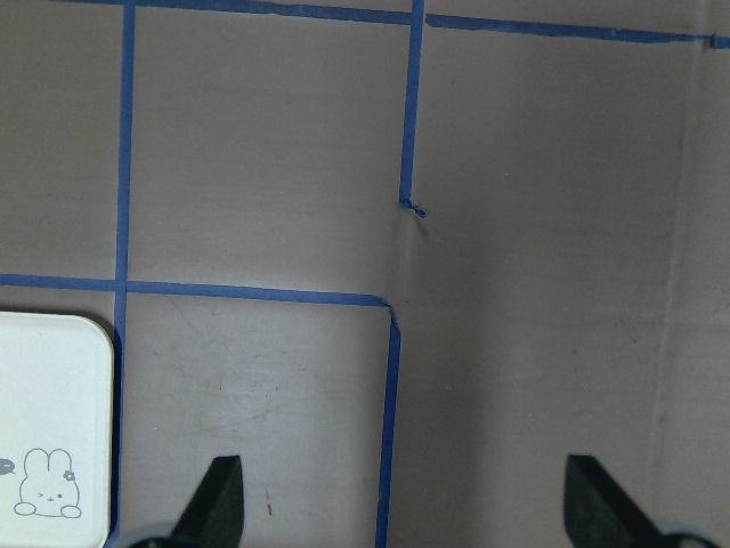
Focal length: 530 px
Question: What is the distance between the camera and point (614, 364)?
Answer: roughly 47.2 centimeters

Question: What is the distance between the camera and point (329, 525)?
Answer: roughly 47.9 centimeters

Question: What is the distance between the camera and point (309, 421)?
Answer: roughly 47.1 centimeters

